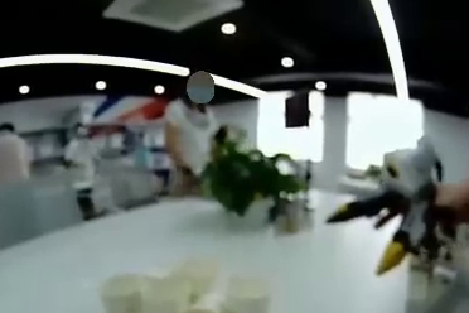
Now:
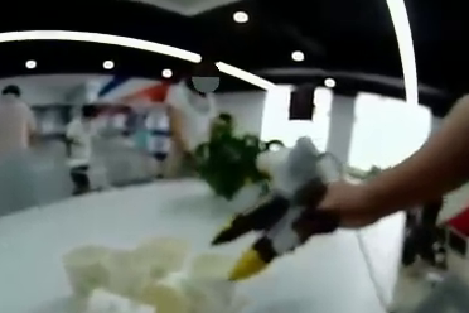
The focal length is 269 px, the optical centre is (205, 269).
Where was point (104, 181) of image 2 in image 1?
[109, 203]
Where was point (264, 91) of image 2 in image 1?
[256, 99]
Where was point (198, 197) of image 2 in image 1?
[210, 214]
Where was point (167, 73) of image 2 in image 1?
[159, 89]
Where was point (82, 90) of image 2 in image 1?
[77, 112]
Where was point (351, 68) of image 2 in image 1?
[343, 70]
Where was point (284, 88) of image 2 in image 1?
[277, 96]
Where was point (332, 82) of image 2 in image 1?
[322, 85]
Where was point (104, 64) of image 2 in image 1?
[96, 85]
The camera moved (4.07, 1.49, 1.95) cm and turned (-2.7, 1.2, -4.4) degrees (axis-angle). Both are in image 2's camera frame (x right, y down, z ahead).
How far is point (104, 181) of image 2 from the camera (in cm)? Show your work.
Match in image 1: (109, 203)
Lens distortion: too large to triangulate
Depth ≈ 236.4 cm
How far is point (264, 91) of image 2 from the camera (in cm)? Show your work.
Match in image 1: (256, 99)
Lens distortion: too large to triangulate
Depth ≈ 492.9 cm
